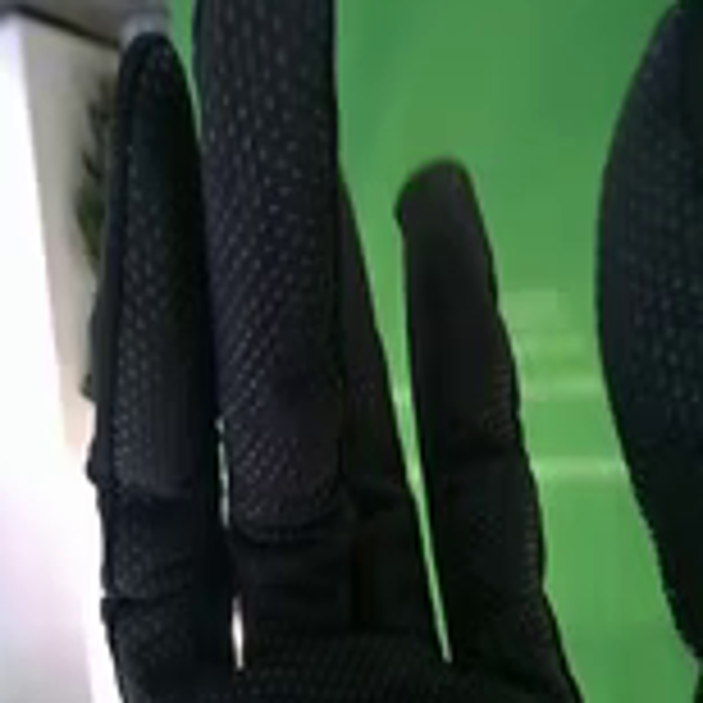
estimated 3D distance, the point at (29, 212) to the point at (6, 518)	1.0 m
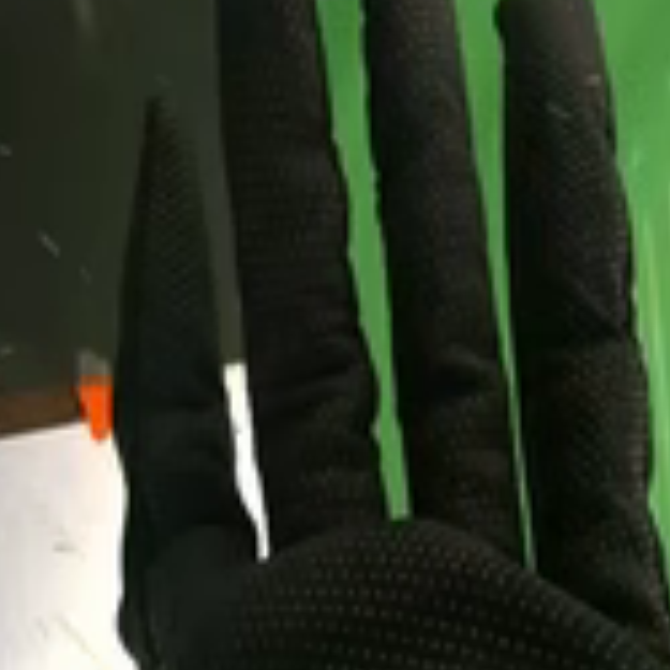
estimated 3D distance, the point at (56, 517) to the point at (56, 18)	0.1 m
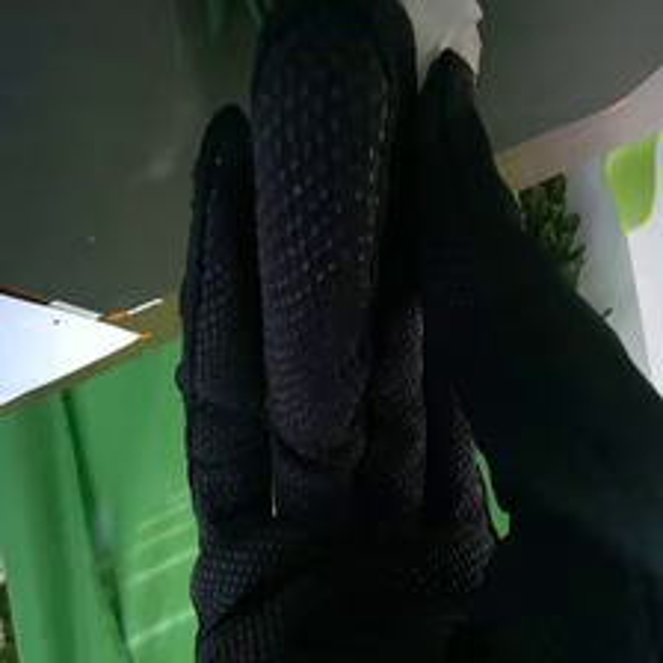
estimated 3D distance, the point at (119, 489) to the point at (176, 134)	1.3 m
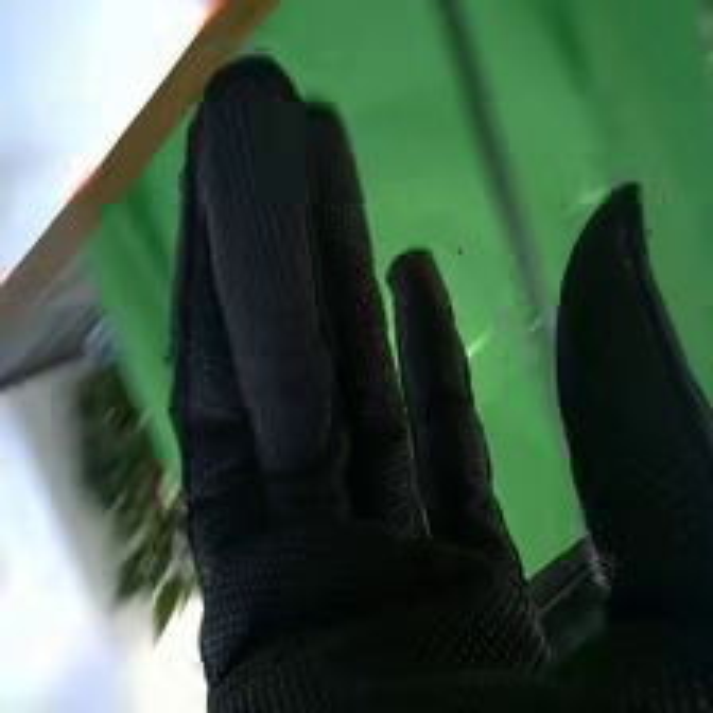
estimated 3D distance, the point at (447, 259) to the point at (93, 364)	2.7 m
